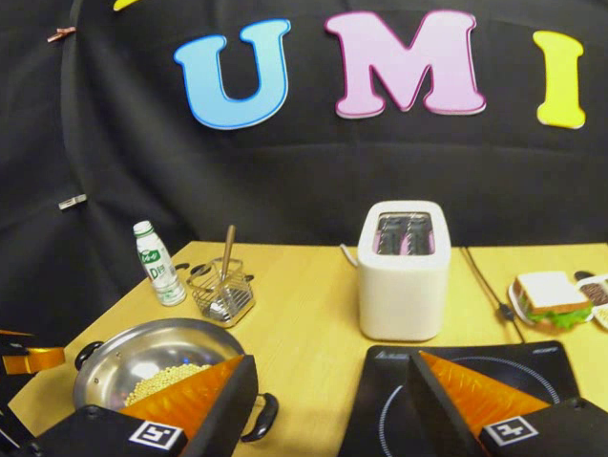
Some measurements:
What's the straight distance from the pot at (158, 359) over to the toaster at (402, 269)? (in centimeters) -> 39.0 centimeters
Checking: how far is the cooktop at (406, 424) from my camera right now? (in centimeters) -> 25.2 centimeters
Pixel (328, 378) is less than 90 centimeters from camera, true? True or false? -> true
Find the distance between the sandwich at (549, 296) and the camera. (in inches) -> 14.3 inches
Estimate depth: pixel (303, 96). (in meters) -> 0.711 meters
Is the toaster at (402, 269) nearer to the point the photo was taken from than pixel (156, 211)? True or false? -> true
